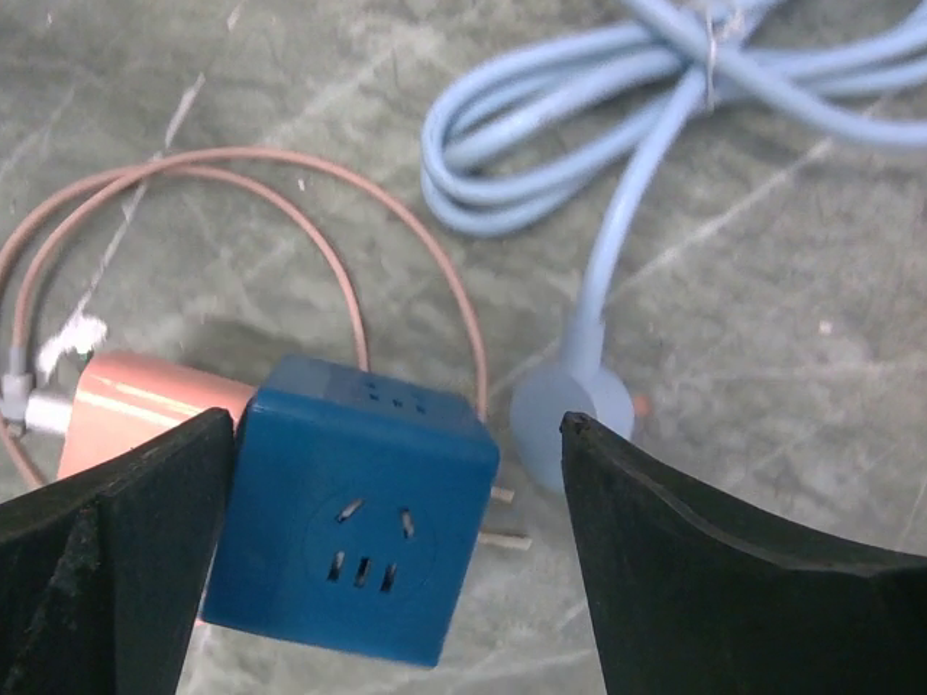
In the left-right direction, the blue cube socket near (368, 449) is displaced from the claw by 0.2 in to the left.
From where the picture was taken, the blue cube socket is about 5.5 in away.
